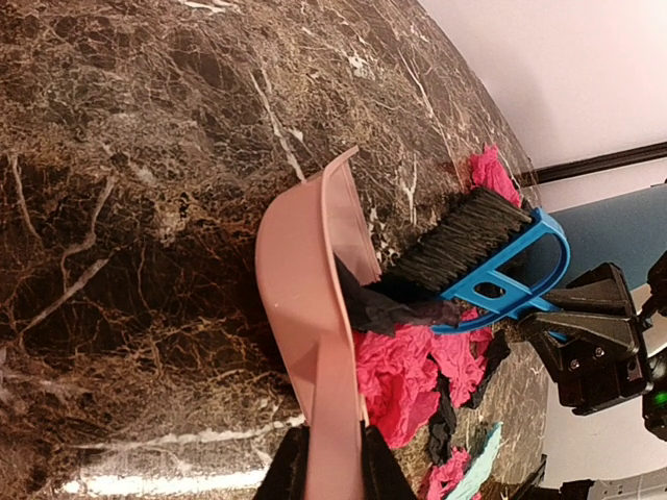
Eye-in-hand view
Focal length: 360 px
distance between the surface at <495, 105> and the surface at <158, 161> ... 25.0 in.
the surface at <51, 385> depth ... 3.9 in.
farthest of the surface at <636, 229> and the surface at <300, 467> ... The surface at <636, 229>.
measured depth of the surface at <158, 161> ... 5.7 in.
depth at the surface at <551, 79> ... 20.8 in.
